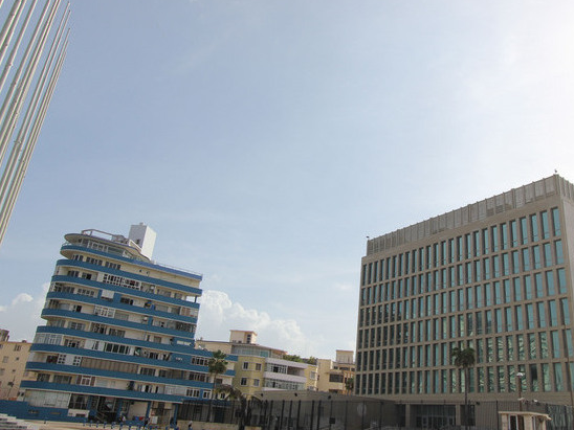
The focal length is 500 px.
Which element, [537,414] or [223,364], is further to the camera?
[223,364]

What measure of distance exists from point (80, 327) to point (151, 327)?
378 inches

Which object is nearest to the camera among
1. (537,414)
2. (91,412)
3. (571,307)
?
(537,414)

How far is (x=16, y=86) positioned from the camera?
2644cm

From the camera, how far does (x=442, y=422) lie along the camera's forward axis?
2432 inches

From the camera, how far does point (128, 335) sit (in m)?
71.8

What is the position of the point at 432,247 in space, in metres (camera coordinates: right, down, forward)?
(21.41, 4.78, 73.22)

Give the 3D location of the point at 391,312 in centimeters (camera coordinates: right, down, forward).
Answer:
(1605, 1492, 7666)

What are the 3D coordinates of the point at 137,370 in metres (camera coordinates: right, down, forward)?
(-20.56, 21.59, 70.87)

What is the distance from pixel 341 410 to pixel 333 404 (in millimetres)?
1009

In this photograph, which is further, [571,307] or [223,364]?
[223,364]

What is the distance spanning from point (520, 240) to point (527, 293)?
670 centimetres

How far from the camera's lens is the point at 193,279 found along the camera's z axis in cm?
8041

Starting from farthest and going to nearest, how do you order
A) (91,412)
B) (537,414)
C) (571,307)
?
(91,412), (571,307), (537,414)

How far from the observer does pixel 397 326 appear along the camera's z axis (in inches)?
2937

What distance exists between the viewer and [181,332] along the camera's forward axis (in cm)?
7674

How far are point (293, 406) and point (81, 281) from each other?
36173 mm

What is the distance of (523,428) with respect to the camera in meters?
23.6

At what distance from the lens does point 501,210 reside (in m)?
65.6

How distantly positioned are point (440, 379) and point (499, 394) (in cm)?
872

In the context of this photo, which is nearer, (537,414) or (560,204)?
(537,414)

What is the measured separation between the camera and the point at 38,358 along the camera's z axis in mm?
65472

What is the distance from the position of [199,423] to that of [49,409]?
20702 mm
